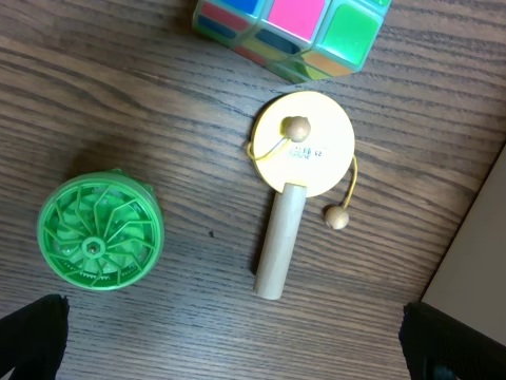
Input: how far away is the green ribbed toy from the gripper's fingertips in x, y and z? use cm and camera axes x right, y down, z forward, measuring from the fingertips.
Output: (-5.5, -1.7, 4.5)
